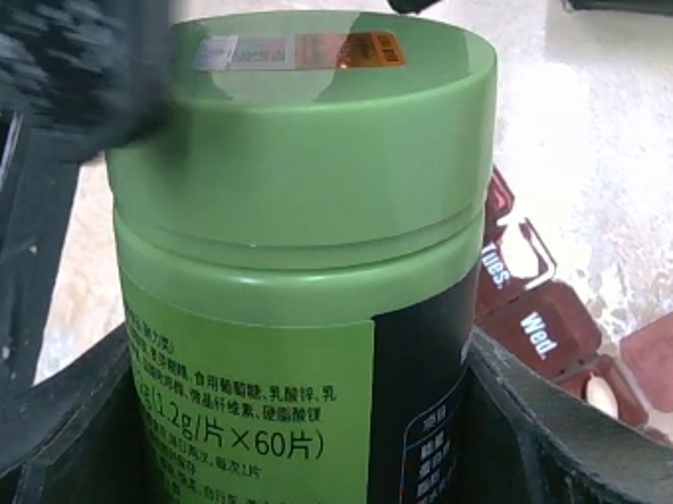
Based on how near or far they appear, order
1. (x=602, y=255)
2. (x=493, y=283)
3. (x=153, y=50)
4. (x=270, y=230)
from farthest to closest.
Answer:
(x=602, y=255) → (x=493, y=283) → (x=270, y=230) → (x=153, y=50)

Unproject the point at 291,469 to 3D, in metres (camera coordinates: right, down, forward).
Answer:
(-0.006, 0.027, 0.096)

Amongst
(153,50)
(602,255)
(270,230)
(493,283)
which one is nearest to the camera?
(153,50)

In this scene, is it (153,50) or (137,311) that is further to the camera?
(137,311)

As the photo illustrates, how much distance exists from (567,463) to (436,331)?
0.022 meters

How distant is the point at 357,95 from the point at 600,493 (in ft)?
0.145

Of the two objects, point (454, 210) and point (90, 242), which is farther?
point (90, 242)

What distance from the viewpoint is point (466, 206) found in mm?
91

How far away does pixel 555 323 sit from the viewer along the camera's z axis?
271mm

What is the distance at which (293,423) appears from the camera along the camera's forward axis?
93 mm

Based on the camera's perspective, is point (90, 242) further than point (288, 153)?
Yes

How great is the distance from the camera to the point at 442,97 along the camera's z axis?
0.081 m

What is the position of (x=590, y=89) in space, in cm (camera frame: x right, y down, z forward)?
(10.3, -6.6, 31.8)

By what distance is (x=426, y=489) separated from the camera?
0.108 metres

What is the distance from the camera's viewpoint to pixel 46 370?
0.306 m

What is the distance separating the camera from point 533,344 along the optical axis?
270mm

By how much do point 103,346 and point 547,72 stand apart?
25.2 centimetres

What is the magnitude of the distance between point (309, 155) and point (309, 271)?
13mm

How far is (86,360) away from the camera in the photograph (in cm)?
11.4

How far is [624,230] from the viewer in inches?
11.87

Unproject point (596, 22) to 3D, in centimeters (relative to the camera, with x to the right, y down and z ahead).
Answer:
(10.8, -9.6, 32.5)

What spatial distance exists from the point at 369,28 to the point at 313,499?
2.43 inches
